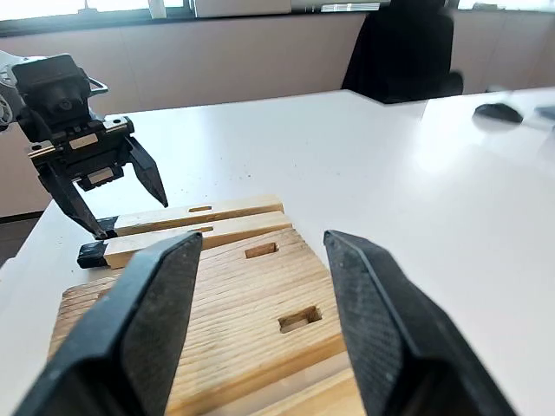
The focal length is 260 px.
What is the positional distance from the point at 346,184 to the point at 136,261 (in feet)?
1.184

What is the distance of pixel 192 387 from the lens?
0.155 meters

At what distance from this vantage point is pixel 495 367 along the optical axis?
18.8 centimetres

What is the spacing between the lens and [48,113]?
8.14 inches

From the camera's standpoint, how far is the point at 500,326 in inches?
8.39

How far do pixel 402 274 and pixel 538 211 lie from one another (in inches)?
15.80

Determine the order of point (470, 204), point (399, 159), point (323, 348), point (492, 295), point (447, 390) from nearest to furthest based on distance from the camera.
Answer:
point (447, 390) → point (323, 348) → point (492, 295) → point (470, 204) → point (399, 159)

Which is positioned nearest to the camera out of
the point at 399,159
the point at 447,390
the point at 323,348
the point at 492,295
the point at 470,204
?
the point at 447,390

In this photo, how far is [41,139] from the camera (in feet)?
0.726

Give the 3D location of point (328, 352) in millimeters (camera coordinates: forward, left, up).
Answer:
(176, -38, -86)

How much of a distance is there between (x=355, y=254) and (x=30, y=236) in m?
0.414

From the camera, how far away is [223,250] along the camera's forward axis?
25.5 centimetres

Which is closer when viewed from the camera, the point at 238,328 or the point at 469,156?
the point at 238,328

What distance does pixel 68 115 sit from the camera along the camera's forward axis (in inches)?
8.52

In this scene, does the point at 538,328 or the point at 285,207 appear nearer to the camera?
the point at 538,328

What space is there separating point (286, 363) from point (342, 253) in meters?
0.115

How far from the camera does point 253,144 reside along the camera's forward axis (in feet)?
1.727

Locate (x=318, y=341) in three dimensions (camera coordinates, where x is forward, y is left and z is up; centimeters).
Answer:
(17.7, -3.1, -7.9)

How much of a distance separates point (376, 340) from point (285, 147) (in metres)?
0.475

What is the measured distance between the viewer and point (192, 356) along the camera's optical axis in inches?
6.68

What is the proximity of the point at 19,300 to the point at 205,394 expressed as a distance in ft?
0.757

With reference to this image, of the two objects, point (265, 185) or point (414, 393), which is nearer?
point (414, 393)

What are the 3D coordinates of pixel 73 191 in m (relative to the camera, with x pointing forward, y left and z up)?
(0.228, 0.171, 0.027)
